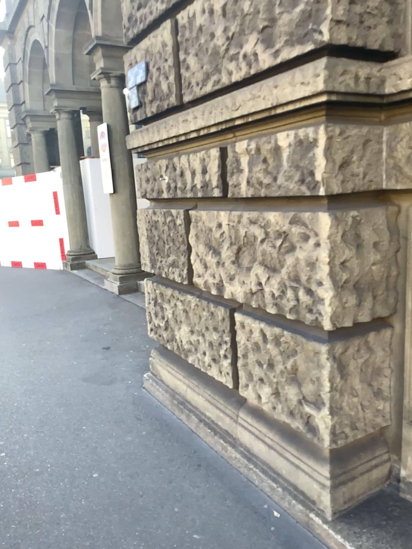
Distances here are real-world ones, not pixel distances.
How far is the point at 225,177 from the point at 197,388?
1353 mm

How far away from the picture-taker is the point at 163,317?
311 cm

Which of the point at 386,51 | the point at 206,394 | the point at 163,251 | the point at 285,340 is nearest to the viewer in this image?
the point at 386,51

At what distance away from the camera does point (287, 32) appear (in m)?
1.72

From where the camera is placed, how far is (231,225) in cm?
221

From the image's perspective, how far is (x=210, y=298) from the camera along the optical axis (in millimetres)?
2496

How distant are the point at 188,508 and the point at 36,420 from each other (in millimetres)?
1462

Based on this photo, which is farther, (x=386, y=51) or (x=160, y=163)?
(x=160, y=163)

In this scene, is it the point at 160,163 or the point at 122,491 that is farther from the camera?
the point at 160,163

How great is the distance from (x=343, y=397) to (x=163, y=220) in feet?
5.19

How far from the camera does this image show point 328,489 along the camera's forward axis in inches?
72.9

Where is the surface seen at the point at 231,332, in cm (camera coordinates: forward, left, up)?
(233, -14, -33)

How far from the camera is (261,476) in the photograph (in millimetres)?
2178

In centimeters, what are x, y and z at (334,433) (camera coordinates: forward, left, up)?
(183, -53, -67)

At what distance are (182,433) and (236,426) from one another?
46 centimetres

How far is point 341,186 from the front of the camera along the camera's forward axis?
1.67 m

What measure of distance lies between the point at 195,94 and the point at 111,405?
215 cm

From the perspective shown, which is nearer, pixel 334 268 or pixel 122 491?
pixel 334 268

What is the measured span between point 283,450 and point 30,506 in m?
1.27

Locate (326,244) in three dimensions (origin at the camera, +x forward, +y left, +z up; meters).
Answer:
(1.71, -0.46, 0.09)

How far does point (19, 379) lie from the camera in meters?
3.83

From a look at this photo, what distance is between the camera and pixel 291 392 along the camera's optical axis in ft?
6.47

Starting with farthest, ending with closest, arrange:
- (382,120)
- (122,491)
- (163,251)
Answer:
(163,251) → (122,491) → (382,120)
